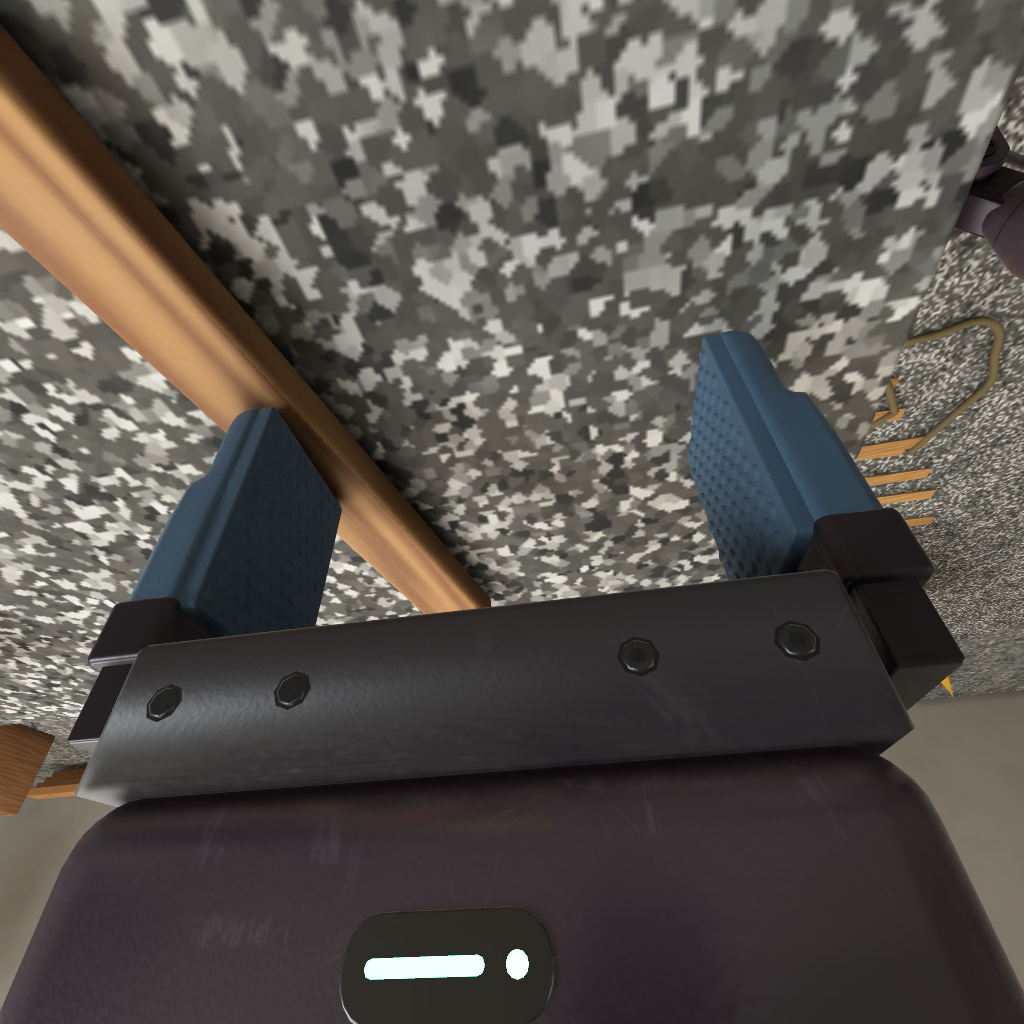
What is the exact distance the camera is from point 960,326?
1007 millimetres

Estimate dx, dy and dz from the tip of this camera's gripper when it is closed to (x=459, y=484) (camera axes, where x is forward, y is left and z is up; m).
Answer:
(0.032, 0.012, -0.011)

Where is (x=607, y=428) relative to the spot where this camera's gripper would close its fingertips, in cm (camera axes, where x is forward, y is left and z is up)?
(1.6, -3.1, 0.4)

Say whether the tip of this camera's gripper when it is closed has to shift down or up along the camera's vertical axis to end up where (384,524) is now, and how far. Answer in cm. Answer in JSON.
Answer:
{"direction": "down", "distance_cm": 2.3}

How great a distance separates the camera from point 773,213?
4.11 inches

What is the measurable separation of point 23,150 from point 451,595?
0.15m

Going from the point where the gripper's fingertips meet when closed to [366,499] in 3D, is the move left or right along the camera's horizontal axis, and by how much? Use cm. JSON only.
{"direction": "left", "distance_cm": 3.7}

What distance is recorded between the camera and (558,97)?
0.292 feet

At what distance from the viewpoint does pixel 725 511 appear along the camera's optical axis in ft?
0.36

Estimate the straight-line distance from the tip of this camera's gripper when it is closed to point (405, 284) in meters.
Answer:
0.04

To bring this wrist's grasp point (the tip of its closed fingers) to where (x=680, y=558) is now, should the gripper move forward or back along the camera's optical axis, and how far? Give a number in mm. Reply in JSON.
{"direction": "forward", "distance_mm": 67}

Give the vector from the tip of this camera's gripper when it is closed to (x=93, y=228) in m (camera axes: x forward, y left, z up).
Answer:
(-0.038, 0.069, 0.030)

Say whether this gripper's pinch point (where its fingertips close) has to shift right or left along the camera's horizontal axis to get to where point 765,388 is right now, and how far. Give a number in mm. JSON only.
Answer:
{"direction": "right", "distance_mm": 50}

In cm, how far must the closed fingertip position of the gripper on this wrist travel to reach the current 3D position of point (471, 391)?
1.4

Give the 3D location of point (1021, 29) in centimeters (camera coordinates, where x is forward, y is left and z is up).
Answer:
(8.4, -8.1, 7.7)

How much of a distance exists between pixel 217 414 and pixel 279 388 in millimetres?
18

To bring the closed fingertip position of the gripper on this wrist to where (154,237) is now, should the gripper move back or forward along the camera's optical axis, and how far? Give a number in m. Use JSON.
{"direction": "back", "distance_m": 0.034}

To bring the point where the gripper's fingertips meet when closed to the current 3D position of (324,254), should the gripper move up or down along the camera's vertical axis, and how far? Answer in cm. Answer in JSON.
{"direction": "up", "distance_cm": 3.3}

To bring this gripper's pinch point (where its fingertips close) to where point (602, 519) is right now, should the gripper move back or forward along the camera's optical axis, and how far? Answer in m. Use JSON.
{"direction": "forward", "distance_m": 0.048}
